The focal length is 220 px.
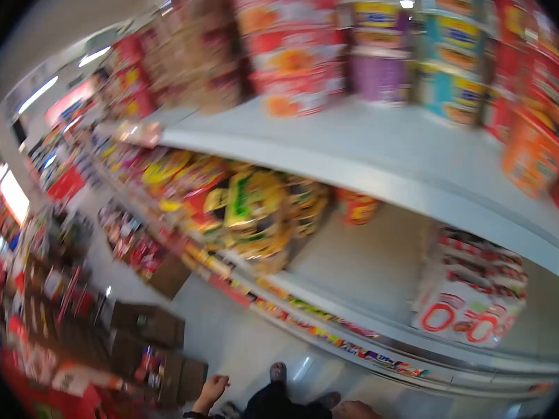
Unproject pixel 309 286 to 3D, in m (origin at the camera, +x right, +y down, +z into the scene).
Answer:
(0.072, 0.183, 0.485)

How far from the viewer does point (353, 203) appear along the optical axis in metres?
0.559

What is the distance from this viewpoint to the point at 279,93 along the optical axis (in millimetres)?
310

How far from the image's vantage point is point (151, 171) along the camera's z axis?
21.43 inches

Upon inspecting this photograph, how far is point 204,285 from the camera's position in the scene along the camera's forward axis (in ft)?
4.966

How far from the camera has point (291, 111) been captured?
34.9 cm

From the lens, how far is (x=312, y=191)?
500mm

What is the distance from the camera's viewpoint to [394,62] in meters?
0.276

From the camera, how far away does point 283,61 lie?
27.3 cm

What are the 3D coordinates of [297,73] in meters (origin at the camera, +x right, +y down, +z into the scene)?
(0.027, -0.213, 0.289)

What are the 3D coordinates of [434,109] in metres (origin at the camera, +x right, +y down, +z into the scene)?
(0.287, -0.189, 0.292)

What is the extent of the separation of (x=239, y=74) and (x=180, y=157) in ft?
1.027

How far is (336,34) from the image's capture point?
0.321 m

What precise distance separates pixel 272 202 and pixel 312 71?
233 mm
